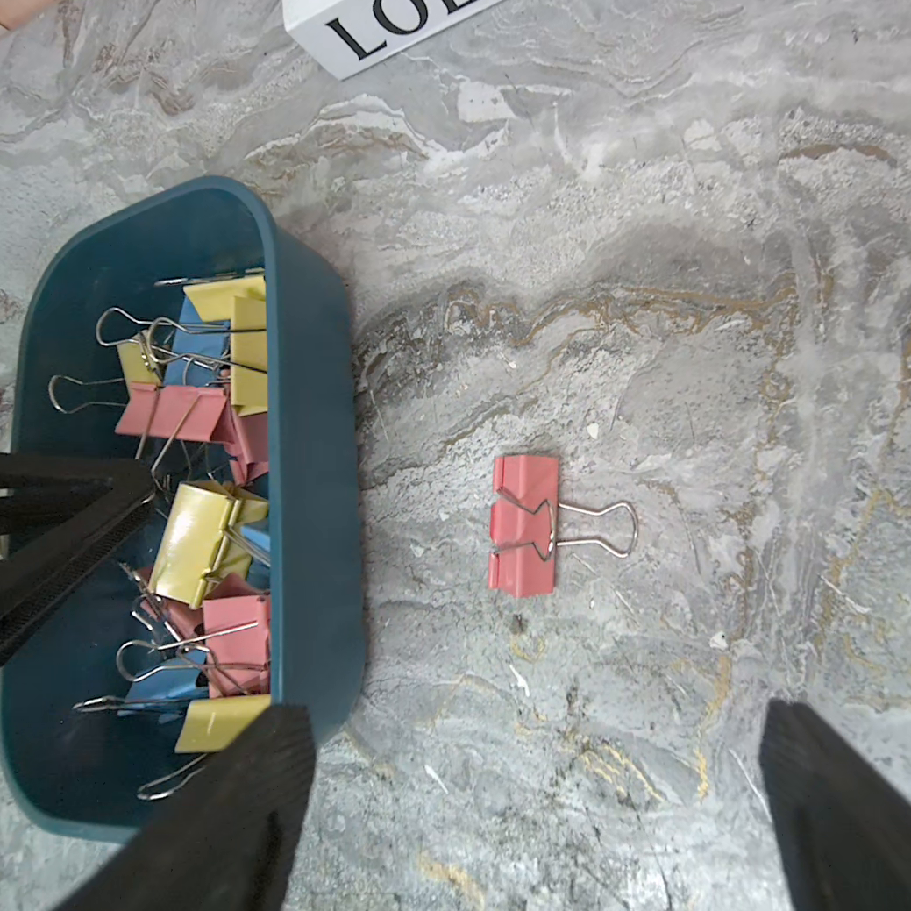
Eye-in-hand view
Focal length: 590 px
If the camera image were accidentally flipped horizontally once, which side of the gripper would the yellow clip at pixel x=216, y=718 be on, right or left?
right
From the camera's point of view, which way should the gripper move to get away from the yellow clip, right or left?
right
